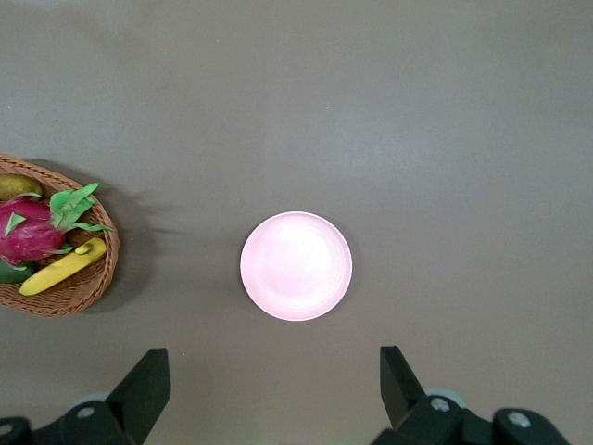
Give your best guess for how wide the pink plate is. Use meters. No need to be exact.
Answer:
Around 0.20 m
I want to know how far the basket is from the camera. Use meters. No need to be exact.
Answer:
Around 0.63 m
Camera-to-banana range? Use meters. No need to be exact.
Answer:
Around 0.60 m
